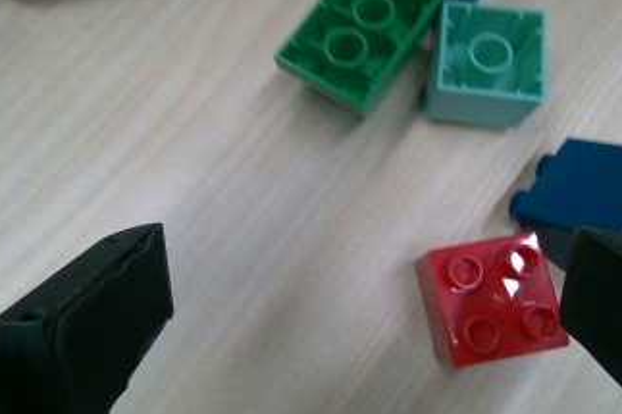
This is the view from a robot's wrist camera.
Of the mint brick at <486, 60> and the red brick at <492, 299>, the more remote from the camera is the mint brick.
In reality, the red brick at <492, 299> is 1.4 inches wide.
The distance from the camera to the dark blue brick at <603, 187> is 4.5 inches.
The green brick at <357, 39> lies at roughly 5.1 inches from the camera.
